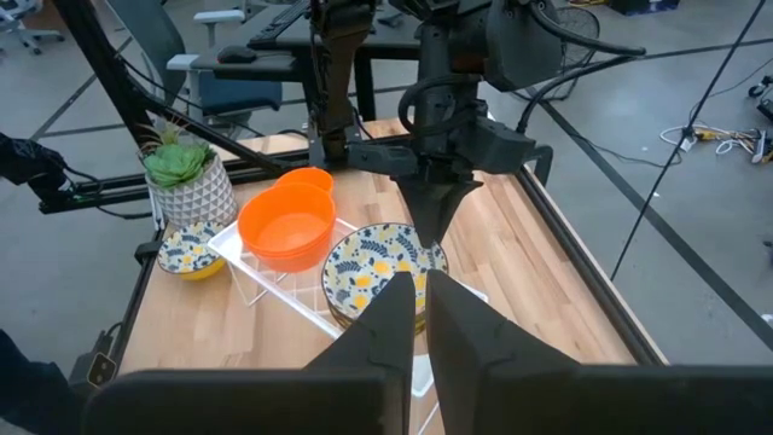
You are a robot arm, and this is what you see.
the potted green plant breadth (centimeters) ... 12.7
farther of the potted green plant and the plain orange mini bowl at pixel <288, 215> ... potted green plant
